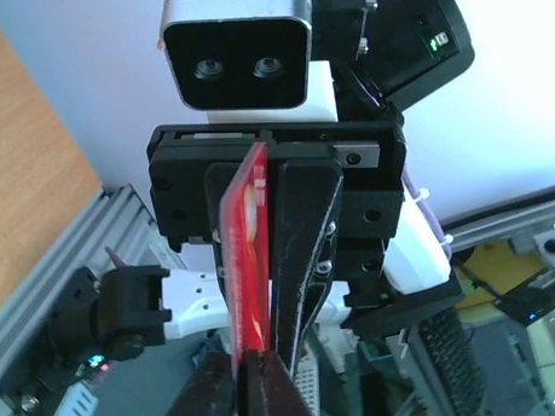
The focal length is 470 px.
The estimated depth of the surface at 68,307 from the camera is 21.1 inches.
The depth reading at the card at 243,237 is 3.7 inches.
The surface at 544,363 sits 96.9 inches from the camera.
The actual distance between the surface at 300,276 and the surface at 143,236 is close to 26.1 inches.
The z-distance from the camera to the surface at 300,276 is 5.8 inches.
